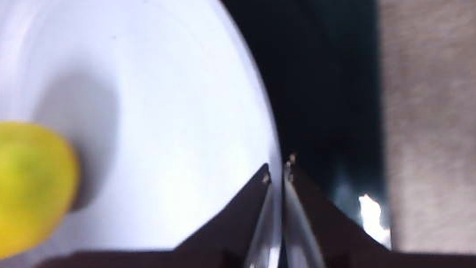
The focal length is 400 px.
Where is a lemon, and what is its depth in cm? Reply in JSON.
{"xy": [24, 187], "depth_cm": 15.6}
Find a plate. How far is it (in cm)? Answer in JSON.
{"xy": [149, 62], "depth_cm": 17.0}
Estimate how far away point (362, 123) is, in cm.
14.0
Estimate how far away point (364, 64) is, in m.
0.137
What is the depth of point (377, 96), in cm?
13.6
